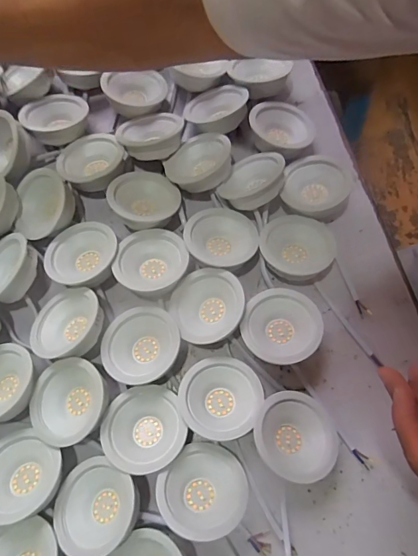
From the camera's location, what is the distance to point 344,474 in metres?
0.342

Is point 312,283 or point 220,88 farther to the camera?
point 220,88

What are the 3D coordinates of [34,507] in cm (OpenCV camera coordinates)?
(-13.7, 18.0, 31.2)

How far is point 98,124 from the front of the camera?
473 millimetres

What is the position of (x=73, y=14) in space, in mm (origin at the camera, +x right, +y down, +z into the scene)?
(-98, -191, 294)

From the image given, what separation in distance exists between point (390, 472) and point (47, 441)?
0.967 feet

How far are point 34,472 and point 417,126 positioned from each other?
1392mm

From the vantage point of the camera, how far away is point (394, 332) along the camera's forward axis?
1.228 ft

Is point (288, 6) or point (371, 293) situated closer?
point (288, 6)

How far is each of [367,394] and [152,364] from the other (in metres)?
0.199

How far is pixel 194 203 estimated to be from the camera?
43.2cm

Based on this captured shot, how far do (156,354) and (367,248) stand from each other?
23.8 centimetres

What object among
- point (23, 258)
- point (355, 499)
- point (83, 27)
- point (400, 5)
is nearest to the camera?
point (400, 5)

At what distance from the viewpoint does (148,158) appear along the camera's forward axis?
1.368ft

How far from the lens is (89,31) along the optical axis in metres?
0.304

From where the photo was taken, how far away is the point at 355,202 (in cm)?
42.2

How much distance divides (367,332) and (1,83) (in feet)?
1.520

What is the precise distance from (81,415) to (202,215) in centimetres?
21.7

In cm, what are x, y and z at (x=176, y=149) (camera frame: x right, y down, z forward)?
(-3.4, -13.5, 42.3)

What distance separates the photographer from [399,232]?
47.50 inches

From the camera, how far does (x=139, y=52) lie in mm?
319

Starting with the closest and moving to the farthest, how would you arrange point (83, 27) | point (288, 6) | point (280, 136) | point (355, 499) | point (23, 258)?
point (288, 6) → point (83, 27) → point (355, 499) → point (23, 258) → point (280, 136)

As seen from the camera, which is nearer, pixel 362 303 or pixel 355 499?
pixel 355 499
